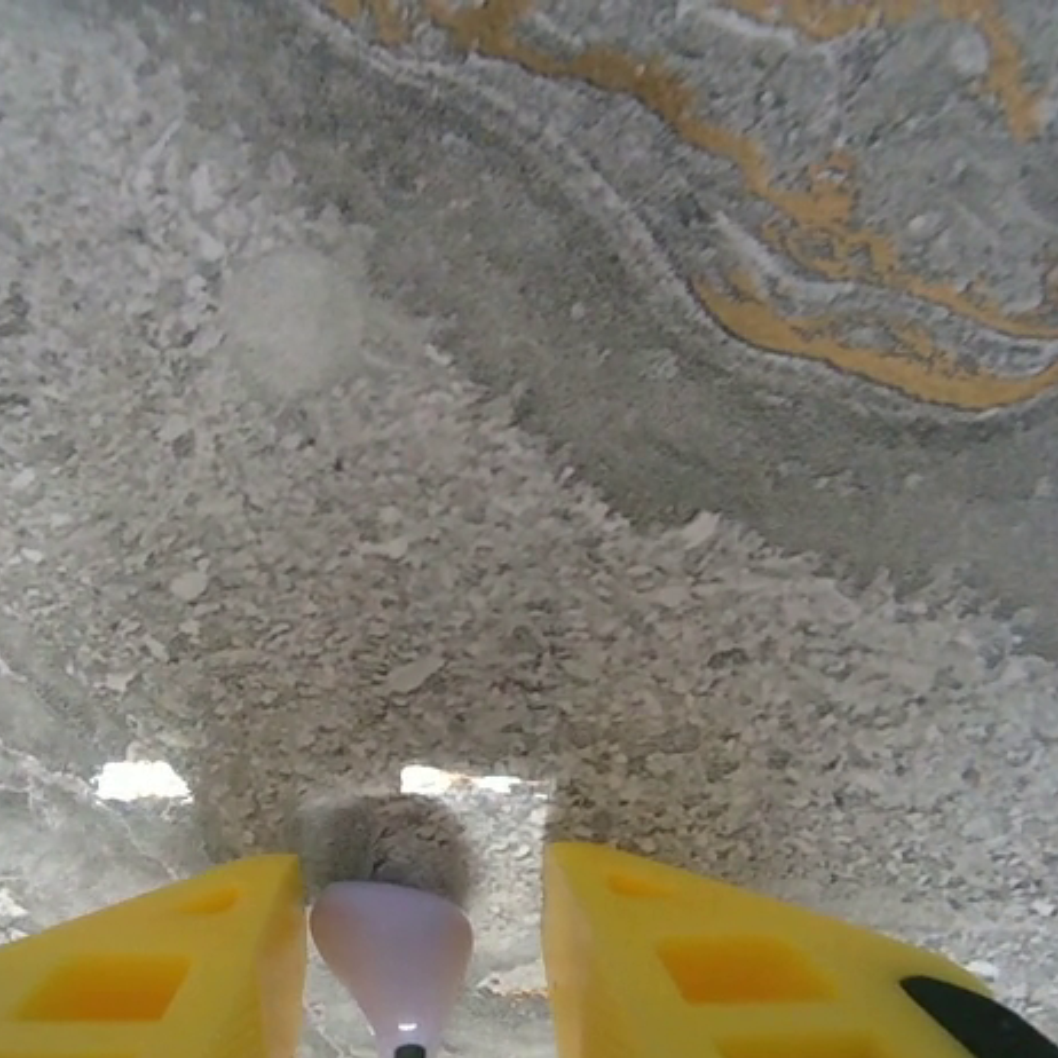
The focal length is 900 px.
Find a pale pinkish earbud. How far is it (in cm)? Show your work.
Location: (395, 944)
Endpoints: (356, 999), (470, 950)
Size in pixels = √((470 − 356)² + (999 − 950)²) = 124 px
True size ≈ 1.3 cm
Depth = focal length × true size ÷ size in pixels = 900 × 1.3 ÷ 124 = 9.4 cm
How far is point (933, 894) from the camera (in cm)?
8.9
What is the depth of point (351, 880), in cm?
9.6
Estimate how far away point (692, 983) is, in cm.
7.1
